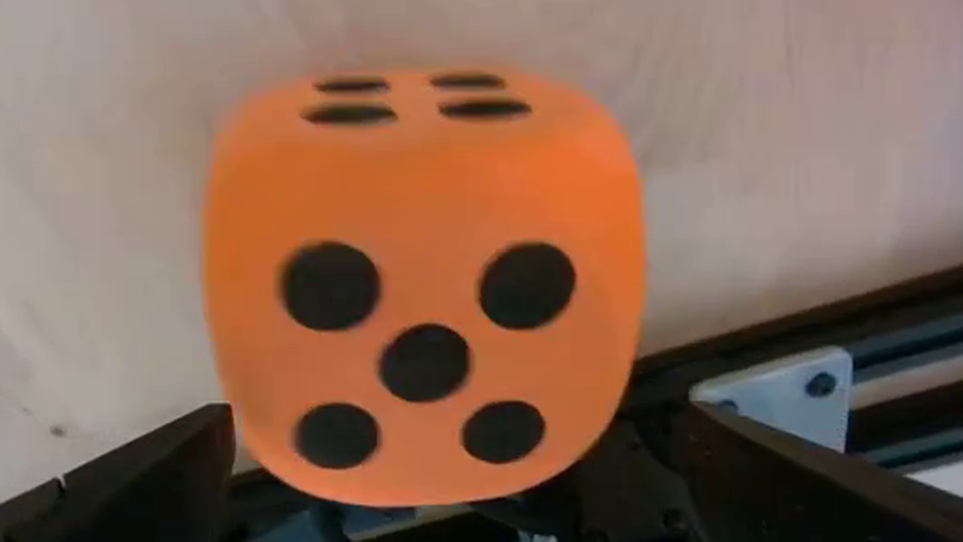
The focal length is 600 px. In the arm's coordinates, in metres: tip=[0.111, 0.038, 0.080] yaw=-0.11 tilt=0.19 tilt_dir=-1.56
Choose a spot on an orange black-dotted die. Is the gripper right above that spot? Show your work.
Orange black-dotted die: at (425, 357)
Where the gripper would land: (450, 413)
Gap right in the image: about -0.005 m
Gap up in the image: about 0.012 m
Image right, in the arm's axes = (cos(yaw), sin(yaw)) = (cos(-0.11), sin(-0.11)) = (0.994, -0.110)
Image up, in the arm's axes = (-sin(yaw), cos(yaw)) = (0.110, 0.994)
Move = gap right * image right + gap up * image up = -0.005 * (0.994, -0.110) + 0.012 * (0.110, 0.994) = (-0.004, 0.012) m
Target = tip + move = (0.111, 0.038) + (-0.004, 0.012) = (0.107, 0.050) m
Distance to move = sqrt((-0.004)^2 + 0.012^2) = 0.013 m
Lined up (within 0.02 m)? 0.013 < 0.02, so yes
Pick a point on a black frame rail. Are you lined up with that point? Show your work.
Black frame rail: at (897, 333)
Where the gripper would land: (450, 413)
Gap right in the image: about 0.152 m
Gap up in the image: about -0.028 m (as if seen from straight overhead; perspective puts the point's pixel above the landing spot)
Image right, in the arm's axes = (cos(yaw), sin(yaw)) = (cos(-0.11), sin(-0.11)) = (0.994, -0.110)
Image up, in the arm's axes = (-sin(yaw), cos(yaw)) = (0.110, 0.994)
Move = gap right * image right + gap up * image up = 0.152 * (0.994, -0.110) + (-0.028) * (0.110, 0.994) = (0.148, -0.045) m
Target = tip + move = (0.111, 0.038) + (0.148, -0.045) = (0.259, -0.007) m
Distance to move = sqrt(0.148^2 + (-0.045)^2) = 0.155 m
Lined up (within 0.02 m)? 0.155 >= 0.02, so no
